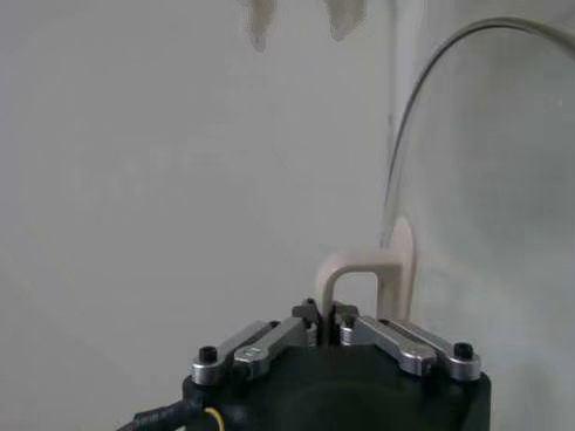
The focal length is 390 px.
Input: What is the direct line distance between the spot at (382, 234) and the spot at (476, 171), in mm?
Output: About 291 millimeters apart.
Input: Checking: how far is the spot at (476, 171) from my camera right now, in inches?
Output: 13.1 inches.
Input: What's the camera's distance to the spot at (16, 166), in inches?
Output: Approximately 22.9 inches.
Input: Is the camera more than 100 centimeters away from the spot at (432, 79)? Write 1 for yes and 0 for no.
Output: 0
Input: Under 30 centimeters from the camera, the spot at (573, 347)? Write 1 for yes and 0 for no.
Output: 1
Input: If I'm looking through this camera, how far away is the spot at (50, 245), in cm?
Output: 60.3 centimeters or so.
